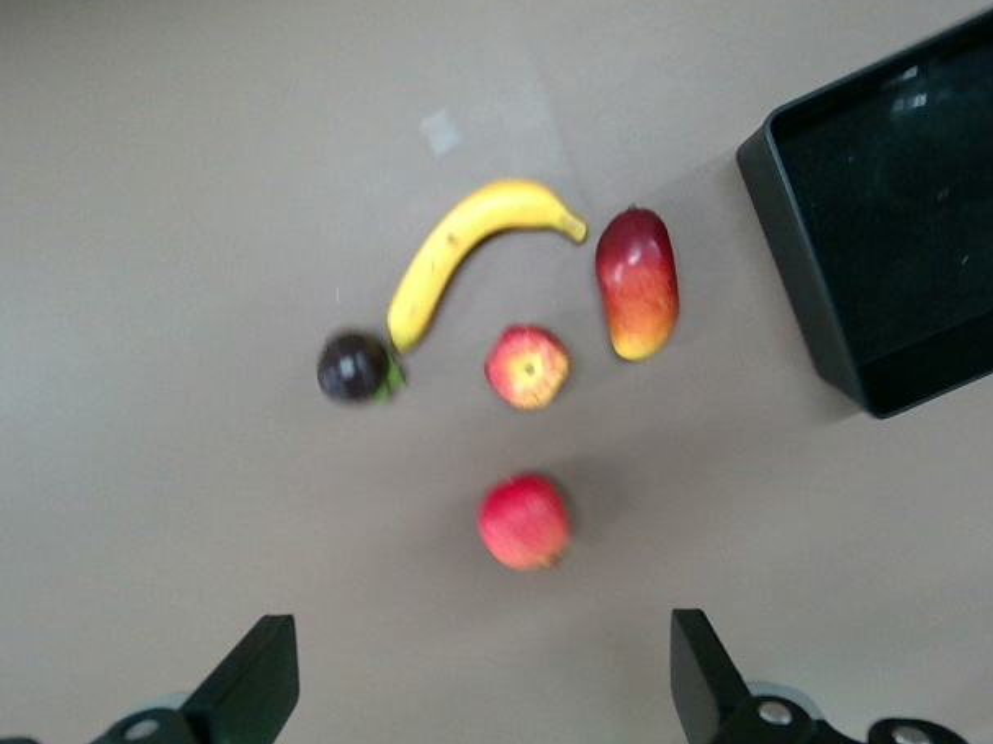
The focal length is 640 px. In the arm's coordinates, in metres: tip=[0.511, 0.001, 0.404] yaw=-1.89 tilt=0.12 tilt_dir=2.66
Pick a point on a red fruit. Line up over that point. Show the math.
Red fruit: pixel (525, 525)
Where the gripper would land: (524, 372)
Offset right in the image ~ -0.001 m
Offset up in the image ~ -0.127 m
Image right, in the arm's axes = (cos(yaw), sin(yaw)) = (cos(-1.89), sin(-1.89)) = (-0.314, -0.949)
Image up, in the arm's axes = (-sin(yaw), cos(yaw)) = (0.949, -0.314)
Move = offset right * image right + offset up * image up = -0.001 * (-0.314, -0.949) + (-0.127) * (0.949, -0.314) = (-0.120, 0.041) m
Target = tip + move = (0.511, 0.001) + (-0.120, 0.041) = (0.391, 0.042) m
Distance to move = sqrt((-0.120)**2 + 0.041**2) = 0.127 m
Lined up already (within 0.02 m)? 0.127 >= 0.02, so no
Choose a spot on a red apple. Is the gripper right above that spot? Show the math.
Red apple: pixel (529, 362)
Where the gripper would land: (524, 372)
Offset right in the image ~ 0.004 m
Offset up in the image ~ 0.009 m
Image right, in the arm's axes = (cos(yaw), sin(yaw)) = (cos(-1.89), sin(-1.89)) = (-0.314, -0.949)
Image up, in the arm's axes = (-sin(yaw), cos(yaw)) = (0.949, -0.314)
Move = offset right * image right + offset up * image up = 0.004 * (-0.314, -0.949) + 0.009 * (0.949, -0.314) = (0.007, -0.007) m
Target = tip + move = (0.511, 0.001) + (0.007, -0.007) = (0.518, -0.006) m
Distance to move = sqrt(0.007**2 + (-0.007)**2) = 0.010 m
Lined up (within 0.02 m)? 0.010 < 0.02, so yes
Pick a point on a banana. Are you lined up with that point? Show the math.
Banana: pixel (511, 203)
Where the gripper would land: (524, 372)
Offset right in the image ~ -0.008 m
Offset up in the image ~ 0.133 m
Image right, in the arm's axes = (cos(yaw), sin(yaw)) = (cos(-1.89), sin(-1.89)) = (-0.314, -0.949)
Image up, in the arm's axes = (-sin(yaw), cos(yaw)) = (0.949, -0.314)
Move = offset right * image right + offset up * image up = -0.008 * (-0.314, -0.949) + 0.133 * (0.949, -0.314) = (0.129, -0.034) m
Target = tip + move = (0.511, 0.001) + (0.129, -0.034) = (0.640, -0.033) m
Distance to move = sqrt(0.129**2 + (-0.034)**2) = 0.133 m
Lined up (within 0.02 m)? 0.133 >= 0.02, so no
